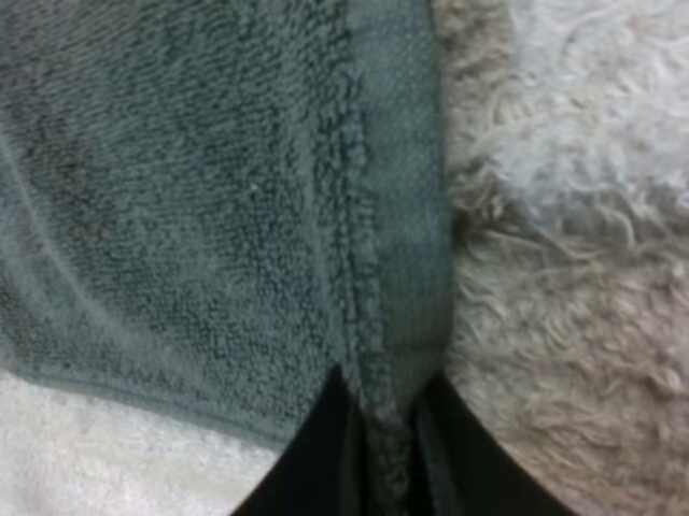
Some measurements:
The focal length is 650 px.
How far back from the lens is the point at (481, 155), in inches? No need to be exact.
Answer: Approximately 4 in.
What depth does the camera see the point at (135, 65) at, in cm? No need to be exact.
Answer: 14 cm or so.
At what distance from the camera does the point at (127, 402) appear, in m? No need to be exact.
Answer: 0.19 m from the camera.
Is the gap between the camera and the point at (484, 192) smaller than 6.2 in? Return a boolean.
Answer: true
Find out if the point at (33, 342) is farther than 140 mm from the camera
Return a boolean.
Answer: true
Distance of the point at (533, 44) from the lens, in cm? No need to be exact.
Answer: 10 cm from the camera.
